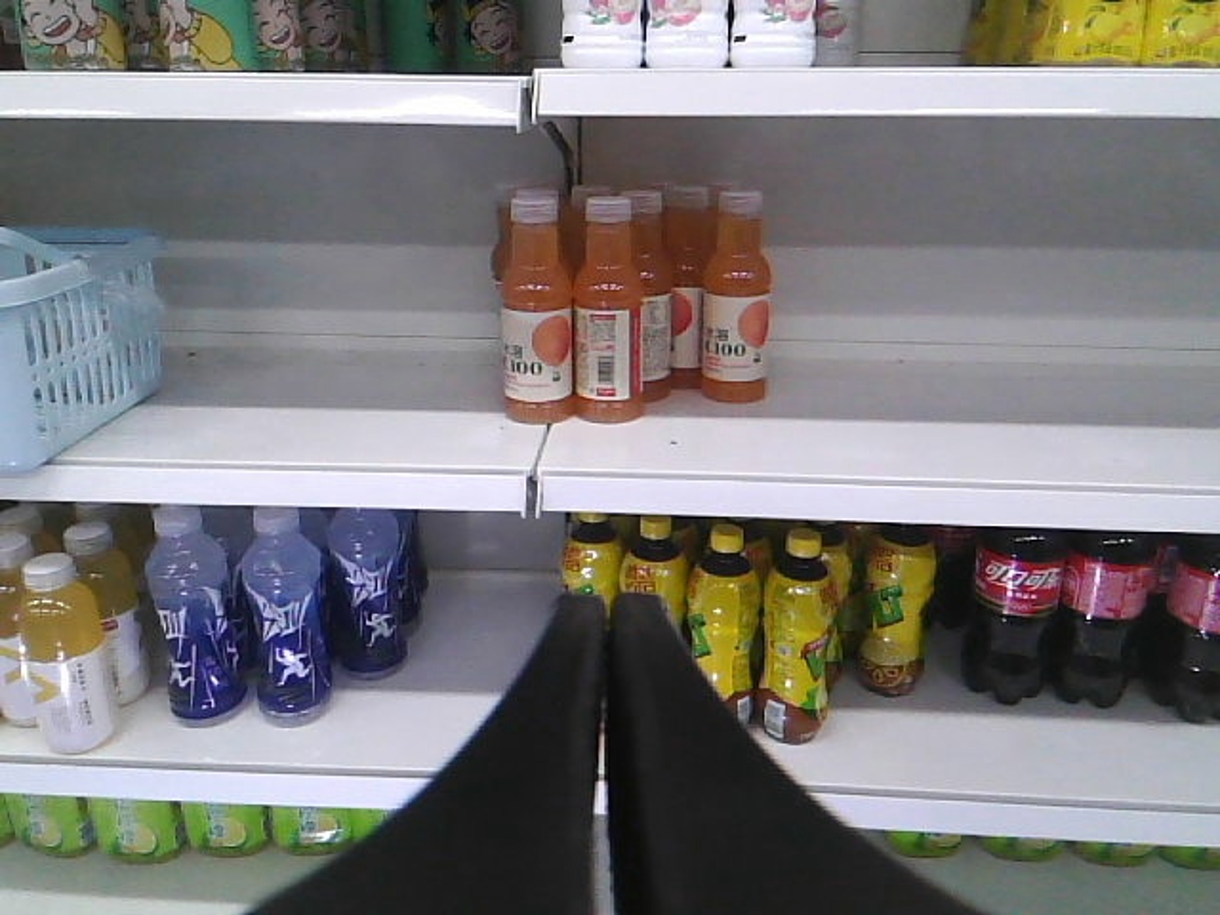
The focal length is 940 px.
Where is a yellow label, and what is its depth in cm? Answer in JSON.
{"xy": [641, 576], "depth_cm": 88.2}
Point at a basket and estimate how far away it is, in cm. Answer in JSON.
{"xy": [79, 296], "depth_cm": 76.9}
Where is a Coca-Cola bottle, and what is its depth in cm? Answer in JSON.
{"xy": [1018, 563], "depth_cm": 89.7}
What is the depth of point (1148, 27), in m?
0.693
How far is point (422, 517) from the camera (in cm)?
115.9
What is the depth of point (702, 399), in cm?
91.8
